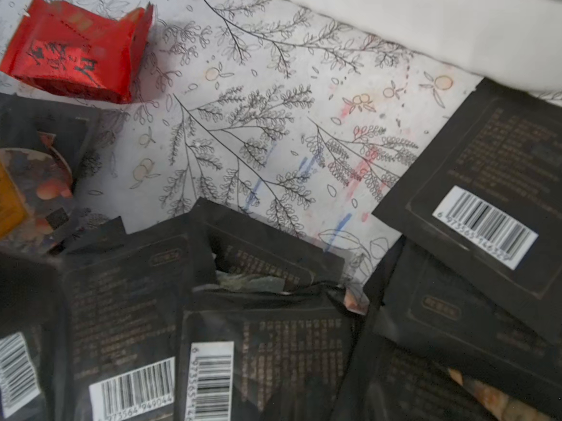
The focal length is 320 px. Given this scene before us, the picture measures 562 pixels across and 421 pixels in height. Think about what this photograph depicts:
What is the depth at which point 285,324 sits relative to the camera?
13.7cm

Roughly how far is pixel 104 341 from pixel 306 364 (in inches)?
3.64

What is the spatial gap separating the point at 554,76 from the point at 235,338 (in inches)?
6.65

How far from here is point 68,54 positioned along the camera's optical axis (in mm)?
212

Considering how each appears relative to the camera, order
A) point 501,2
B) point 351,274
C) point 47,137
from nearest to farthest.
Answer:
point 501,2, point 351,274, point 47,137

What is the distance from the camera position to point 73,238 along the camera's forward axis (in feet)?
0.68

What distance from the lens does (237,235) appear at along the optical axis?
16.4cm

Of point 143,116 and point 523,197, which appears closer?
point 523,197

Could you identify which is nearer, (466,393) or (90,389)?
(466,393)

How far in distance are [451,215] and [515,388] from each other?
0.202ft

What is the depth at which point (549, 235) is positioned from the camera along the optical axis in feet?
0.35

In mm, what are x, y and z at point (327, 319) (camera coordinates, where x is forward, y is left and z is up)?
(134, -21, -43)

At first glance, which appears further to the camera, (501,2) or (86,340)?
(86,340)

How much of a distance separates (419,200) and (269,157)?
8.2 centimetres

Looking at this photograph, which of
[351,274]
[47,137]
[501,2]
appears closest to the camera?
[501,2]

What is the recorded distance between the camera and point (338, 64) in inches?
7.14

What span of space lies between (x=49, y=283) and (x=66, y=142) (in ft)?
0.25

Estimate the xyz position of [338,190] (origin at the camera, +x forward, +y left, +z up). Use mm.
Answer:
(158, -30, 9)

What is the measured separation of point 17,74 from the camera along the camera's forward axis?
229 millimetres

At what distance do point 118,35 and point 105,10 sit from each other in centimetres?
7.1

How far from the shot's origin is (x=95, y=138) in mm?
225

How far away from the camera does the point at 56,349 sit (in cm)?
16.3

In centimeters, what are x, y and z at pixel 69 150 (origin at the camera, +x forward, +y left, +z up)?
(20.9, 11.9, 3.2)
